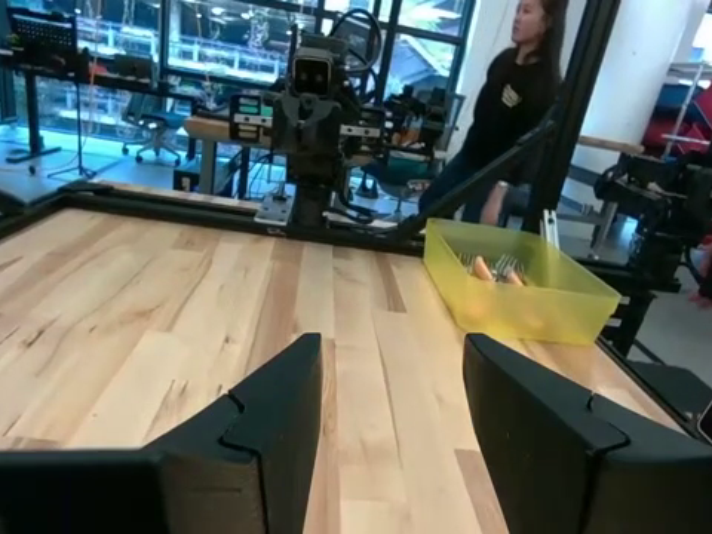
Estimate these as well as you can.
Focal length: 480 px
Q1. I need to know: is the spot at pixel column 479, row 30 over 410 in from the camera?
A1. nope

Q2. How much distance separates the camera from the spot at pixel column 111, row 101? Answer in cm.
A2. 380.1 cm

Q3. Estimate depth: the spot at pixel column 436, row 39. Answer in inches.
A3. 173.9 in

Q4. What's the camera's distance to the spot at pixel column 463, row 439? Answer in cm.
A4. 37.4 cm

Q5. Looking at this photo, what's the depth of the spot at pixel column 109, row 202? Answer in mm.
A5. 715 mm

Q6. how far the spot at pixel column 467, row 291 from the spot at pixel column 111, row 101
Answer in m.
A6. 4.094 m

